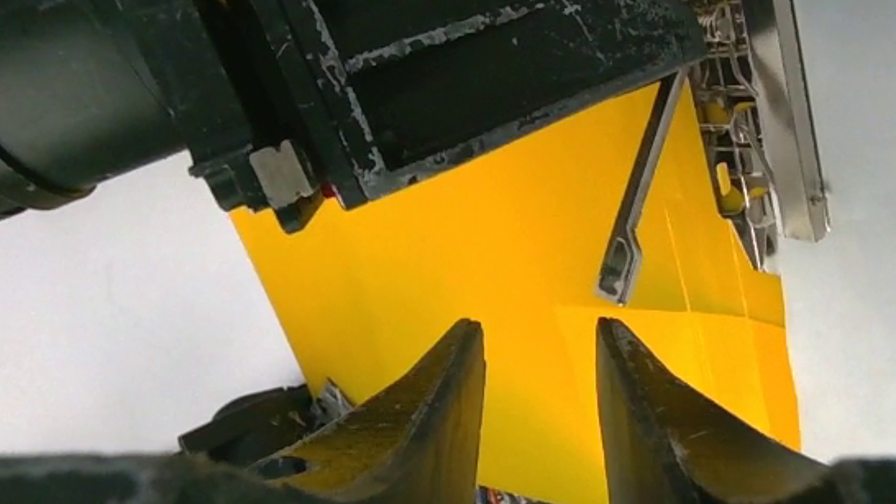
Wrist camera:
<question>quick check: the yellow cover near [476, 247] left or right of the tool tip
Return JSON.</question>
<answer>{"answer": "left"}</answer>
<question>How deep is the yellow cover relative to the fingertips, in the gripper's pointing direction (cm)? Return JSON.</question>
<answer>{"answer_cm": 10.9}</answer>
